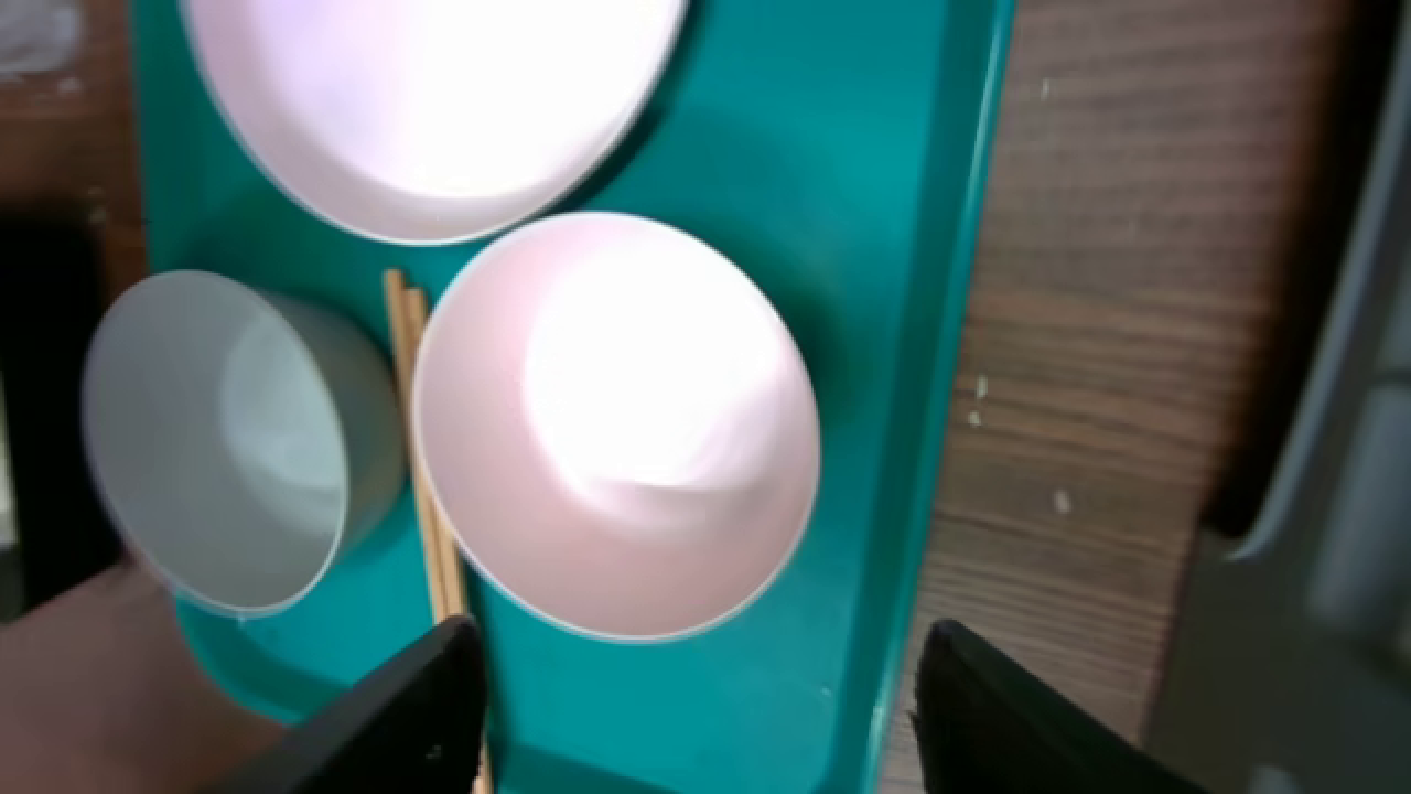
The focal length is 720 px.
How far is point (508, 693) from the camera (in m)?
0.281
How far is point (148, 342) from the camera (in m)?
0.253
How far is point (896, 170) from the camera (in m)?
0.204
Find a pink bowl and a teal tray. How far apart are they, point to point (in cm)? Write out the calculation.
Pink bowl: pixel (633, 550), depth ~ 23.6 cm
Teal tray: pixel (805, 153), depth ~ 21.0 cm
Offset in the image plane ~ 13.3 cm
Depth offset = 23.6 - 21.0 = 2.6 cm
Straight-line distance = sqrt(offset in the image plane**2 + depth offset**2) = sqrt(13.3**2 + 2.6**2) = 13.6 cm
